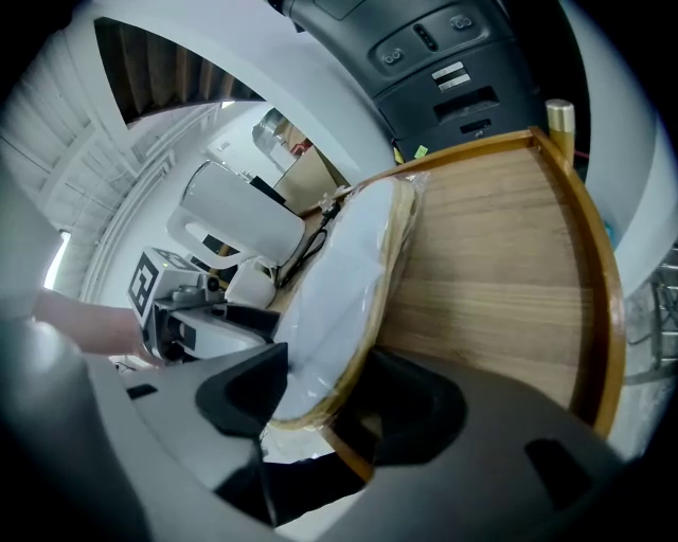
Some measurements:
**Distance of the spot at column 351, row 314 from the lens? Tell me briefly.**
Roughly 9.4 centimeters.

**What is the distance between the camera and the spot at column 260, row 313? Tell me briefly.**
I'd say 18.4 centimeters.

**i need the depth for the spot at column 458, row 224
Tell me briefly.**
Its depth is about 10.7 centimeters.

**how far is the spot at column 351, row 314 from the spot at column 245, row 241 in real life
Tell me briefly.**
Best guess: 29.6 centimeters.

